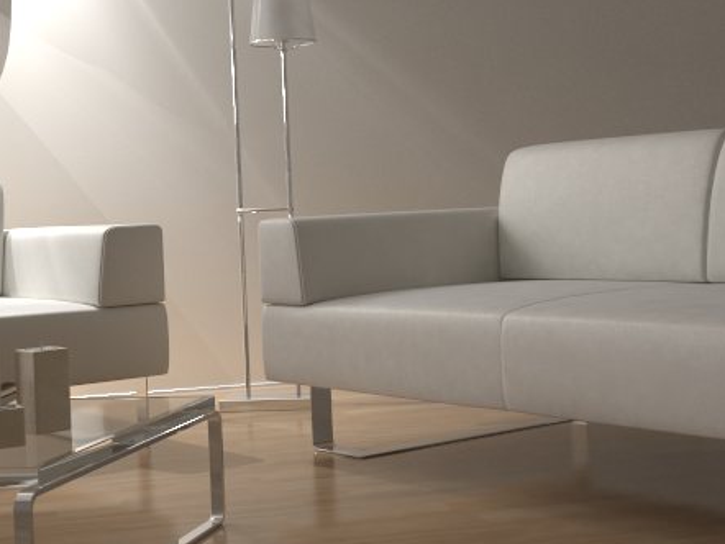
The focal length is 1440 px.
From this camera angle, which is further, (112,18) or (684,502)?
(112,18)

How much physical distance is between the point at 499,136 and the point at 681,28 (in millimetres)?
815

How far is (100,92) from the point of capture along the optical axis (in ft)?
15.9

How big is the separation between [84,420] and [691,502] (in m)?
1.16

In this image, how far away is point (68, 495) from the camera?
320 centimetres

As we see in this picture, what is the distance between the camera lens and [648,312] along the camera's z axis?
2.56m

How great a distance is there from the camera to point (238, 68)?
4.93m

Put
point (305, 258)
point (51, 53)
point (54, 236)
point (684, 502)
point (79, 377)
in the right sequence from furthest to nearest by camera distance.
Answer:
point (51, 53), point (54, 236), point (79, 377), point (305, 258), point (684, 502)

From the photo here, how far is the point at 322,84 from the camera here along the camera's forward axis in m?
4.99

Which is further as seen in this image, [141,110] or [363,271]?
[141,110]

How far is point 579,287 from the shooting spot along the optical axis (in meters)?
3.11

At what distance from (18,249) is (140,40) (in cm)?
109

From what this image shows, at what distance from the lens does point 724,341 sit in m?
2.35

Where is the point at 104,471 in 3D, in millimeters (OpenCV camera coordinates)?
(-610, 468, 3482)

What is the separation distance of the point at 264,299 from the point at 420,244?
1.35ft

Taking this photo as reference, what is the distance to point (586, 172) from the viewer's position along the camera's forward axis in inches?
137

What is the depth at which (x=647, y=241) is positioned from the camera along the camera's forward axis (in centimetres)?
329

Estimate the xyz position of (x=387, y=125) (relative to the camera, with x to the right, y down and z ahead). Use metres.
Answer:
(0.09, -0.52, 5.03)

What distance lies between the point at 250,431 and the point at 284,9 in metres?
1.26

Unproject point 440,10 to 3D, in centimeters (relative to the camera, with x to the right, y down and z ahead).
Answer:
(28, -93, 506)

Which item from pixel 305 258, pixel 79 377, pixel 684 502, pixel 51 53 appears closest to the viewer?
pixel 684 502

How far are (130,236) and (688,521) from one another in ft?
5.52

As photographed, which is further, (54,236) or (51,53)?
(51,53)
